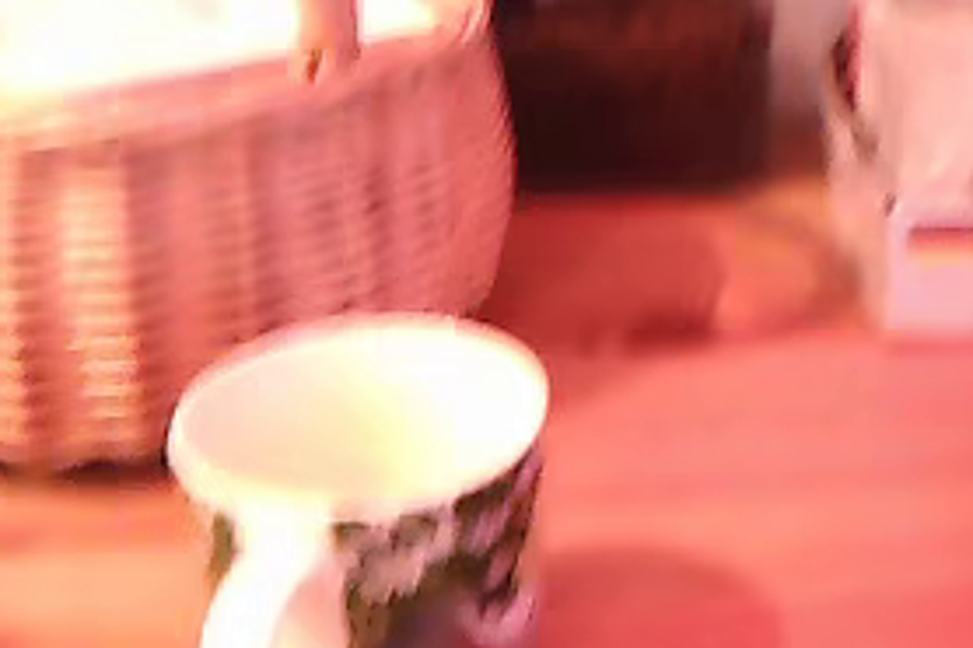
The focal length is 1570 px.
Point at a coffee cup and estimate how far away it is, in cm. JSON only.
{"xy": [355, 457], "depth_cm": 39.7}
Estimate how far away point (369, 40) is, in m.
0.50
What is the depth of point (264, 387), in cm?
38.0
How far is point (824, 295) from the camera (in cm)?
58.8
